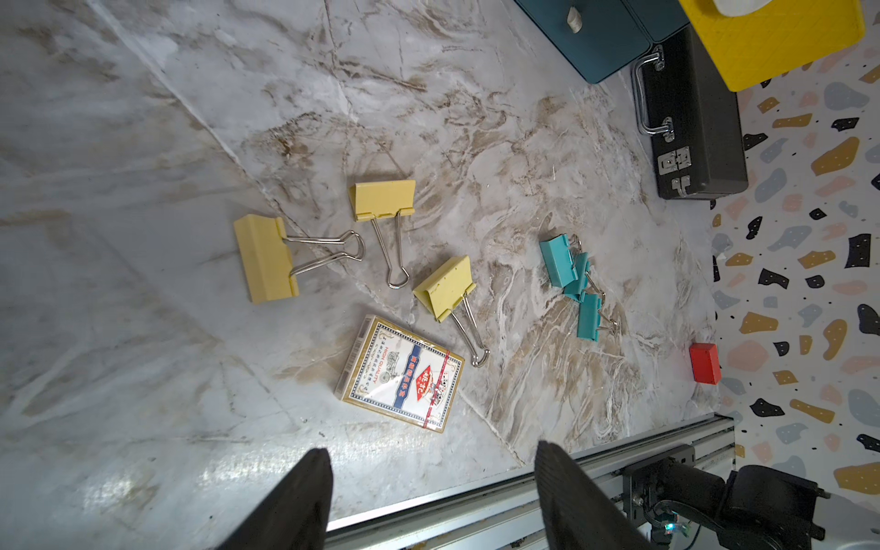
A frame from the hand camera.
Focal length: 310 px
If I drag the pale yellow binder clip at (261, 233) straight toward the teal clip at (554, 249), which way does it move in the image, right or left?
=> right
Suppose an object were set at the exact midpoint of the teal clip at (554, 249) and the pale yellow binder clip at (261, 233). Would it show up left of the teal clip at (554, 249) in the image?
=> yes
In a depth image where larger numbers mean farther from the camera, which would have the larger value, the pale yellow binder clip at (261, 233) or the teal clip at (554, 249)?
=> the teal clip
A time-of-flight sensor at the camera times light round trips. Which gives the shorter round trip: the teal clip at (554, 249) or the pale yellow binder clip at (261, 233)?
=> the pale yellow binder clip
